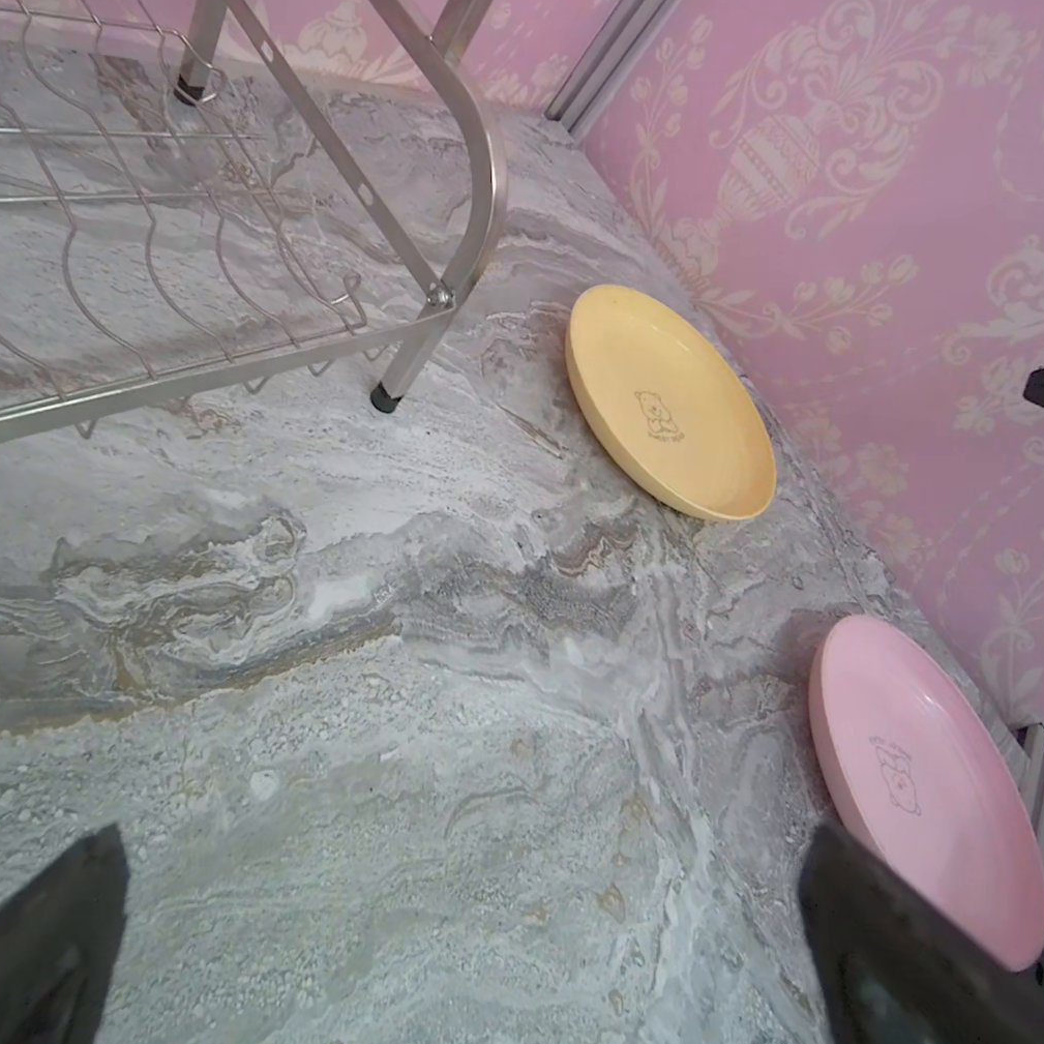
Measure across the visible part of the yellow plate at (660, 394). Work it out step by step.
Actual size ~ 19.9 cm
Edges: (572, 311), (767, 506)
Size in pixels = sqrt((767 - 572)**2 + (506 - 311)**2) = 276 px
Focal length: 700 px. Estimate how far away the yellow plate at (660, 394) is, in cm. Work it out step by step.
Distance = focal length * actual size / size in pixels = 700 * 19.9 / 276 = 50.5 cm
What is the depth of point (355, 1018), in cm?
24.0
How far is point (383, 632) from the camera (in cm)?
32.2
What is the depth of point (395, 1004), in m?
0.249
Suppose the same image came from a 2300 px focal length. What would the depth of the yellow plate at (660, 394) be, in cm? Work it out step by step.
Distance = focal length * actual size / size in pixels = 2300 * 19.9 / 276 = 165.8 cm
